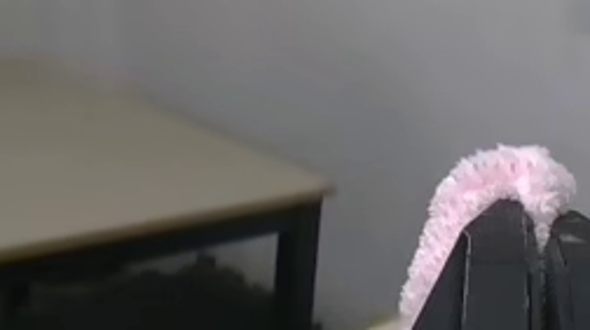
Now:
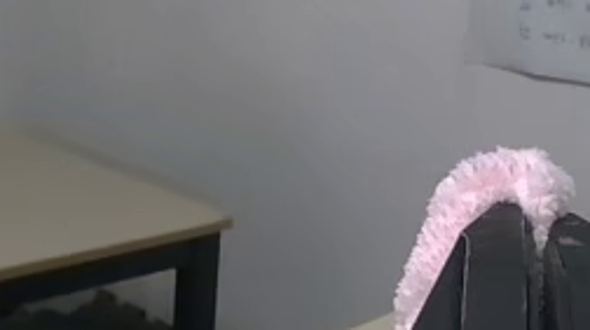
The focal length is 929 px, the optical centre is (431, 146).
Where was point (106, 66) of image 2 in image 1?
[212, 34]
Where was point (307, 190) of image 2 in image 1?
[407, 160]
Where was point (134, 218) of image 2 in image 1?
[238, 183]
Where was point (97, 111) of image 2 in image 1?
[202, 78]
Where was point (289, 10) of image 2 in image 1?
out of view
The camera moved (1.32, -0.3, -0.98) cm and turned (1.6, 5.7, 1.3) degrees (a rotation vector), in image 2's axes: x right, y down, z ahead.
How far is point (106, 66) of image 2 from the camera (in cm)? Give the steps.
Match in image 1: (212, 34)
Lens distortion: small
Without the rotation = (212, 34) rotated by (-1.6, -5.7, -1.3) degrees = (110, 64)
Disparity in x = 110 − 106 = 4 px, too small to triangulate
Depth by eye ≈ 202.6 cm
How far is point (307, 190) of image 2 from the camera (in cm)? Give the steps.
Match in image 1: (407, 160)
Lens distortion: small
Without the rotation = (407, 160) rotated by (-1.6, -5.7, -1.3) degrees = (315, 188)
Disparity in x = 315 − 307 = 8 px, too small to triangulate
Depth by eye ≈ 174.7 cm
